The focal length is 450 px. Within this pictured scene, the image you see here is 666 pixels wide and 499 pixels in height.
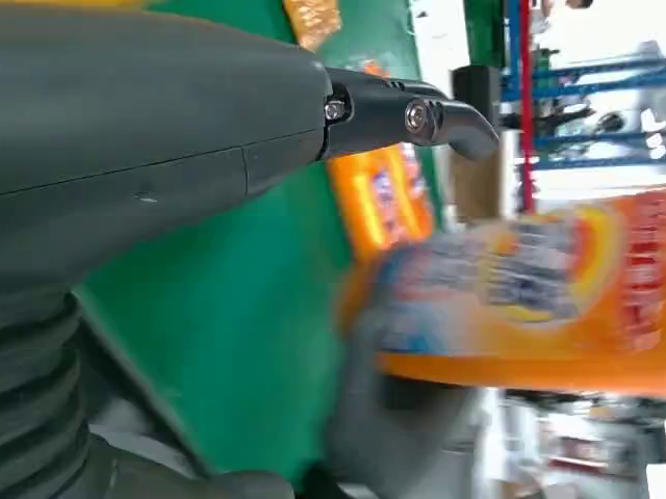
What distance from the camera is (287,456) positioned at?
49.9 centimetres

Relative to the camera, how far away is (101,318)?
1.011 feet

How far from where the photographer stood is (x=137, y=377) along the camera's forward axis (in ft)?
1.10

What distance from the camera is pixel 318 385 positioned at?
0.56 m
